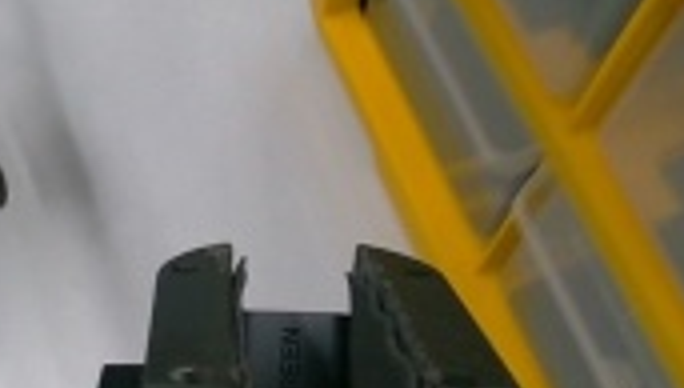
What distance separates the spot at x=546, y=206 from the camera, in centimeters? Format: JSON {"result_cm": 24.2}
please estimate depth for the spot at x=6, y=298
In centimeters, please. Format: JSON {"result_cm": 31.8}
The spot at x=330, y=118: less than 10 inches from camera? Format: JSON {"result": false}
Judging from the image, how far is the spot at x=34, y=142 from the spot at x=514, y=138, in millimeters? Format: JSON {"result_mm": 200}
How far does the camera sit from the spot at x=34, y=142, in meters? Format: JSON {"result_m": 0.348}
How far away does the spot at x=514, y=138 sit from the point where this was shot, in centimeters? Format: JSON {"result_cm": 24.8}
